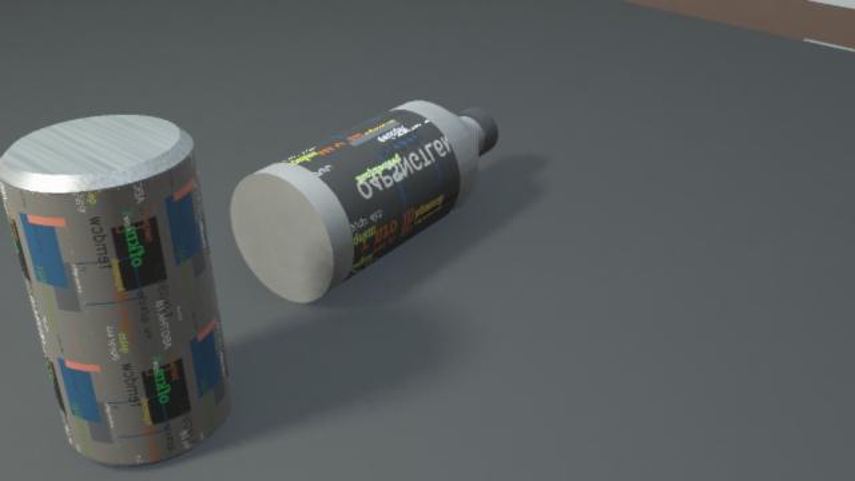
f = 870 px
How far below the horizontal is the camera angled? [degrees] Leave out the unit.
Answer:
28
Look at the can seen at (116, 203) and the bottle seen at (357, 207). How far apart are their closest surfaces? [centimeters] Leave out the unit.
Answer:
6.7
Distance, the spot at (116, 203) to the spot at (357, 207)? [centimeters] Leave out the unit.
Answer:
15.3
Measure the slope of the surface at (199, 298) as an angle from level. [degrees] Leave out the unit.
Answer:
90
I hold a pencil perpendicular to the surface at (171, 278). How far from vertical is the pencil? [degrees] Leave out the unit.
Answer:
90
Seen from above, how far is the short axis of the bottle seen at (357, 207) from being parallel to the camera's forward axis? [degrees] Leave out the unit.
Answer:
54
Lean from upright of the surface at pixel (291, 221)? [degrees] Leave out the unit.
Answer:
0
